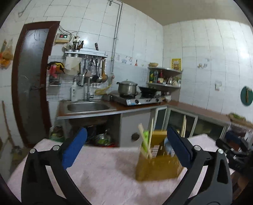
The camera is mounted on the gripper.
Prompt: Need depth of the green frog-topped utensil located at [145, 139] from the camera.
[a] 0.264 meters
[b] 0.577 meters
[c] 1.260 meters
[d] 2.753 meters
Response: [a] 0.264 meters

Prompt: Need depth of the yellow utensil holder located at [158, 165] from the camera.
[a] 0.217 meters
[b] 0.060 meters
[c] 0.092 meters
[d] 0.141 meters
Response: [a] 0.217 meters

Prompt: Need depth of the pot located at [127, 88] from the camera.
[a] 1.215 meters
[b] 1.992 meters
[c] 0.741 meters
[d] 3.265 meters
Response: [a] 1.215 meters

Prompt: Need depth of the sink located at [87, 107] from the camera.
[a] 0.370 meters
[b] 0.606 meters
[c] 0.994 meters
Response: [c] 0.994 meters

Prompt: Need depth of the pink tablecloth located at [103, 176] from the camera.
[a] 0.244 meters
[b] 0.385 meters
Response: [a] 0.244 meters

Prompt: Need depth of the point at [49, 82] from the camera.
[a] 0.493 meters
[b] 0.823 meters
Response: [b] 0.823 meters

